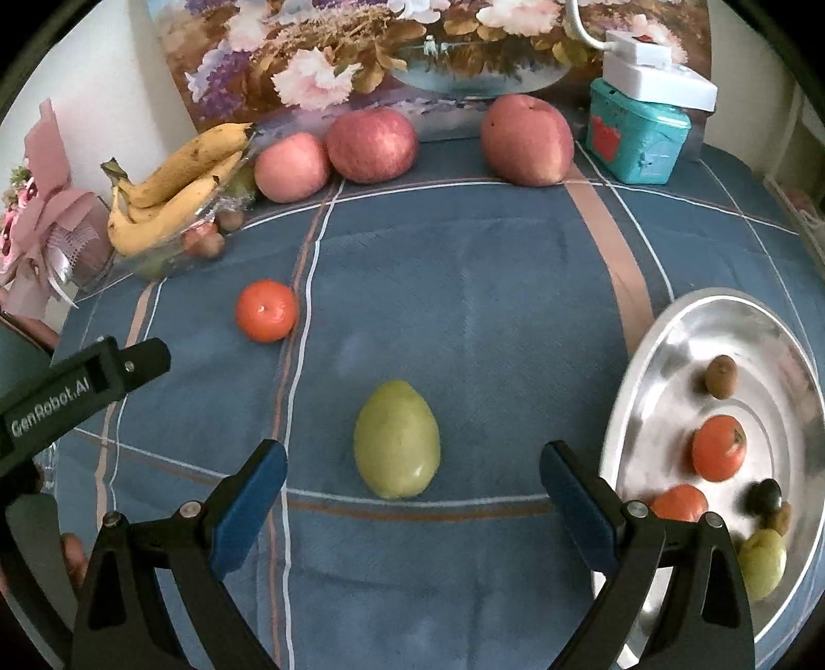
1. Is a left pan the correct fix for the orange tangerine at (267, 310) being off-centre?
Yes
2. If the orange tangerine at (267, 310) and the green pear-shaped fruit at (397, 438) got mixed up and traded places, where would the green pear-shaped fruit at (397, 438) sit relative to the orange tangerine at (267, 310) afterward, right or left?
Left
